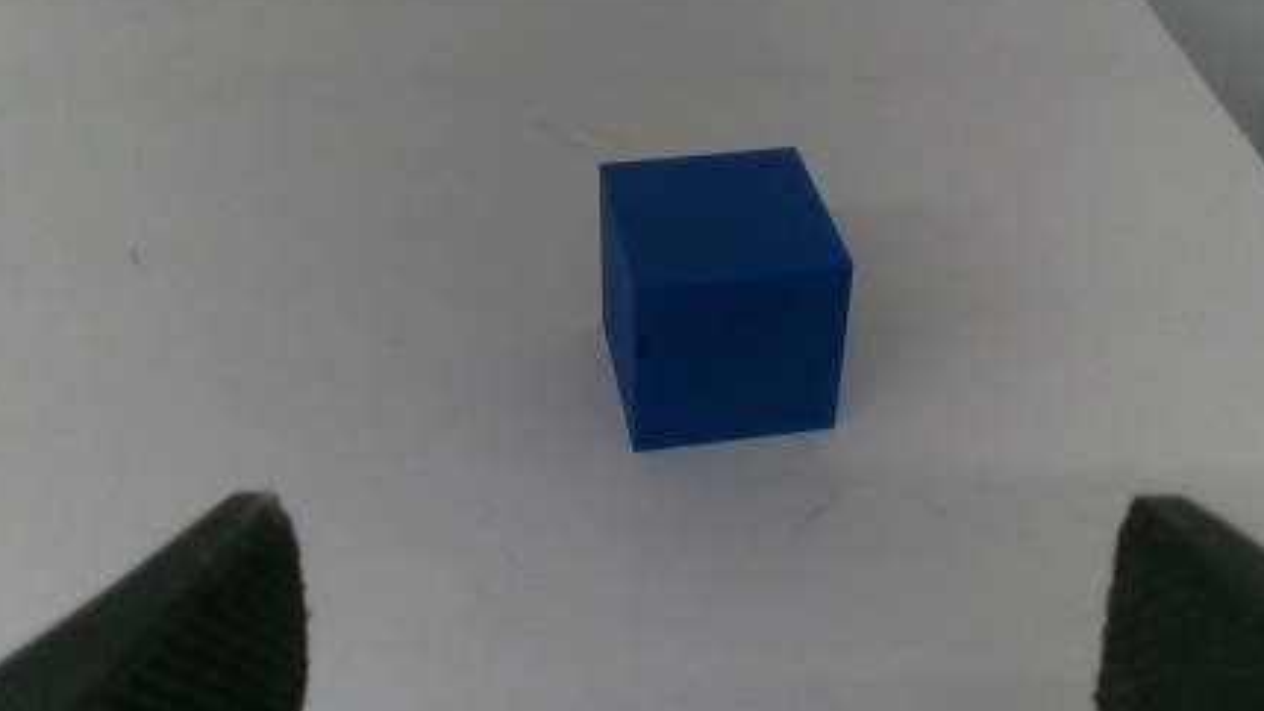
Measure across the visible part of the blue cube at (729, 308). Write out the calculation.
Real span ≈ 6.8 cm
Edge pixels: (716, 153), (741, 437)
Apparent span = sqrt((741 - 716)^2 + (437 - 153)^2) = 285 px
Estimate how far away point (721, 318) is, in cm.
29.1
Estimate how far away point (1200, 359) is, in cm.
33.8
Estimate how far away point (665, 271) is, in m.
0.288
